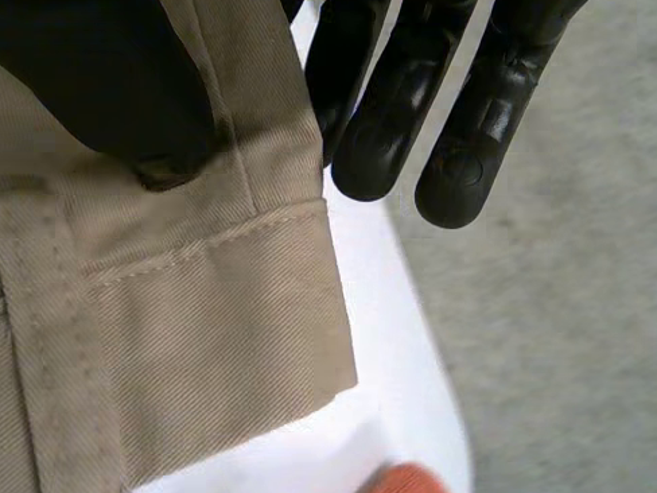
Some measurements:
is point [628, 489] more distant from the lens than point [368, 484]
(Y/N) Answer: Y
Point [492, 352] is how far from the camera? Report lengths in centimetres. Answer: 56.5 cm
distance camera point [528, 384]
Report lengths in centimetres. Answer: 56.2 cm
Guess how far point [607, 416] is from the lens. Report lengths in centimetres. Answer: 54.5 cm
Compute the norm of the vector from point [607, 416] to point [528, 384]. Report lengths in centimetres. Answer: 7.5 cm
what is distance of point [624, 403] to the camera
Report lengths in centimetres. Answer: 53.6 cm
